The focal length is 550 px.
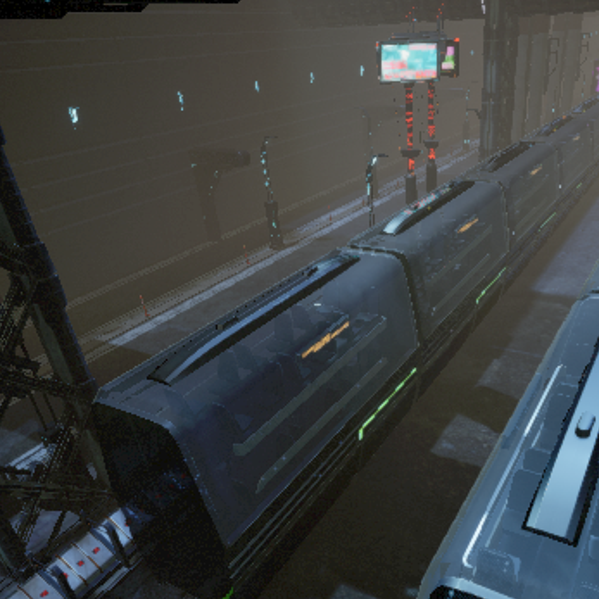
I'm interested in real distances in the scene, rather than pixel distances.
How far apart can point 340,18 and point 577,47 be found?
22942 mm

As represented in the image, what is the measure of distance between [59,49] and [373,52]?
26.0m

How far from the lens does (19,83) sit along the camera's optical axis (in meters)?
24.5

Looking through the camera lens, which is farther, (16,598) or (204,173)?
(204,173)

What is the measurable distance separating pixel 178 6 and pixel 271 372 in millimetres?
24604

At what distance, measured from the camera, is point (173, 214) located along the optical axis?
31.4 meters

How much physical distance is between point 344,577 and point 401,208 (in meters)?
27.3

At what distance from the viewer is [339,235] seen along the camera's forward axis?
105ft

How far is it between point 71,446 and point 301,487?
18.4 feet

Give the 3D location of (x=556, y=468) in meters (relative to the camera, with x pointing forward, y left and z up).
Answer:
(5.99, -3.06, -2.00)

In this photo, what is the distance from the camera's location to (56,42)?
25.4 m

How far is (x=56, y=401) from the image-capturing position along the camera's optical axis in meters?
19.1

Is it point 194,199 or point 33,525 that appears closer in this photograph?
point 33,525

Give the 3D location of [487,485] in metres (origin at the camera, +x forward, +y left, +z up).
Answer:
(14.09, -5.18, -5.13)

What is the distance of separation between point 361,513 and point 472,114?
59238 mm

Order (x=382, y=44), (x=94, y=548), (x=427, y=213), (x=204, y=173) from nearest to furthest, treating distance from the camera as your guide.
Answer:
(x=94, y=548) < (x=427, y=213) < (x=382, y=44) < (x=204, y=173)

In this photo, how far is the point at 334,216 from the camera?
116ft

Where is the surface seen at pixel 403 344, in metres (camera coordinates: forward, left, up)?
(15.34, -2.98, -1.30)

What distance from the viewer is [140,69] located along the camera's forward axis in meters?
28.6

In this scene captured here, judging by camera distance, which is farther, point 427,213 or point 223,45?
point 223,45

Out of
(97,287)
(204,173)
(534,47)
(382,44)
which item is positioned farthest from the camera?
(534,47)

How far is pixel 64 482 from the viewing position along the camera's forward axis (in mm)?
12345

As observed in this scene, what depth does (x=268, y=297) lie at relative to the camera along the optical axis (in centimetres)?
1184
